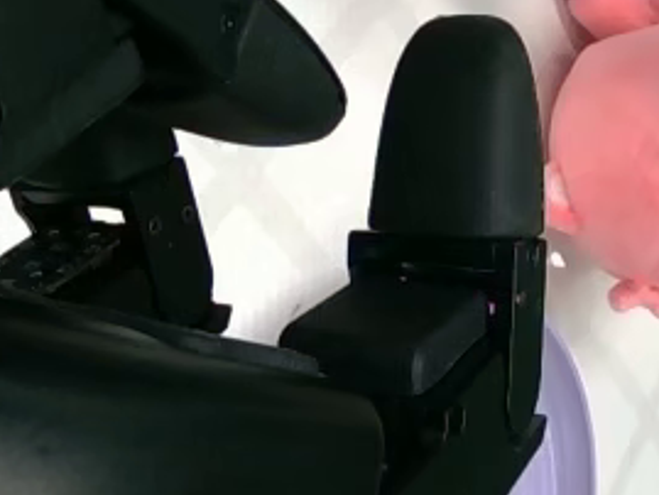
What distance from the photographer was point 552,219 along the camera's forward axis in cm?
40.1

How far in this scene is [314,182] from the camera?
33.4 cm

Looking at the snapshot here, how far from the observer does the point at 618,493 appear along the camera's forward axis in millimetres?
492

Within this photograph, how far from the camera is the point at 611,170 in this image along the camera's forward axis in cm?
38.0

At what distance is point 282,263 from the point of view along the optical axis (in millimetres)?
326

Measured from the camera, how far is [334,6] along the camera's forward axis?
13.10 inches

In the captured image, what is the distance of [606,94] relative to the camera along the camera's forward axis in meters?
0.384

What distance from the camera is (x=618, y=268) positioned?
1.320ft

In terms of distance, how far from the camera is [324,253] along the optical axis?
0.339 meters
